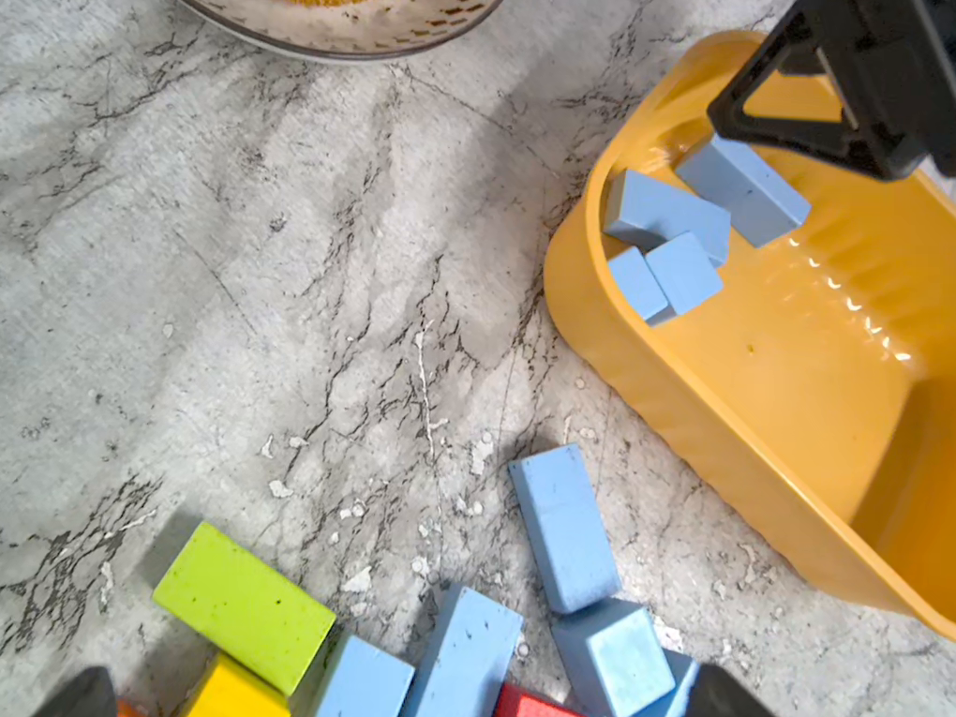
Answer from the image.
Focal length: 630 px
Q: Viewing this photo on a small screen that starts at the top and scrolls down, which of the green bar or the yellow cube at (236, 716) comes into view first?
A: the green bar
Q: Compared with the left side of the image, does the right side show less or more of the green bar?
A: less
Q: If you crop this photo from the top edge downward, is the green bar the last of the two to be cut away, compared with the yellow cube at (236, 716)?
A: no
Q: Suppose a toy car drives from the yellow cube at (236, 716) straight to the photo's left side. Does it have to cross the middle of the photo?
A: no
